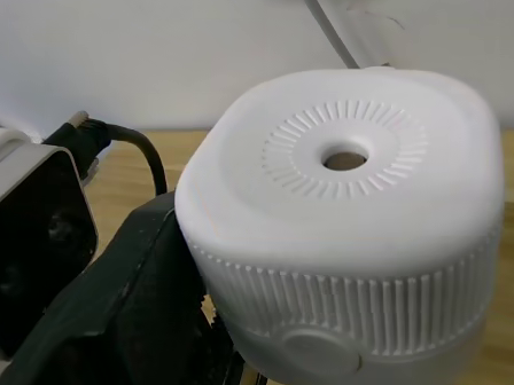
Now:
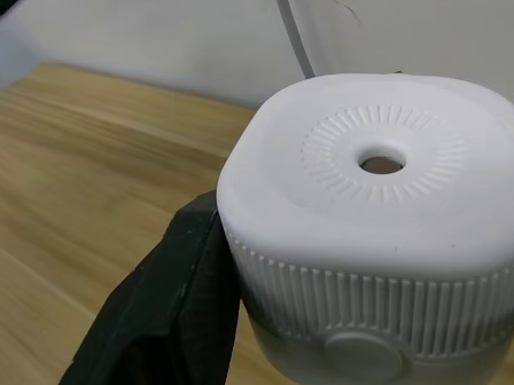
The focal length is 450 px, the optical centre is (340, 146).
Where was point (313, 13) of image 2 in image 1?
[358, 31]
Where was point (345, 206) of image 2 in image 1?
moved
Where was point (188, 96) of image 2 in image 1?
hidden
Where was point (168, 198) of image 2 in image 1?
hidden
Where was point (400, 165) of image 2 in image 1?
moved
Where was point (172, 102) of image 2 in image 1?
hidden
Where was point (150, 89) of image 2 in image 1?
hidden
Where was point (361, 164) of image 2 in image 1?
moved
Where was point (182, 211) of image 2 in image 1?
on the gripper
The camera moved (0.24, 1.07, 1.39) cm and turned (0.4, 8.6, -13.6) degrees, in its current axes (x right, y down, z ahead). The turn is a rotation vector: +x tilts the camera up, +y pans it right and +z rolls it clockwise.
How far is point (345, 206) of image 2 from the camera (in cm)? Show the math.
Match in image 1: it moved, so can't triangulate
Depth ≈ 6.8 cm
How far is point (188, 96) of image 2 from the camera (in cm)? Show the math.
Match in image 1: hidden, so can't triangulate
Depth ≈ 42.4 cm
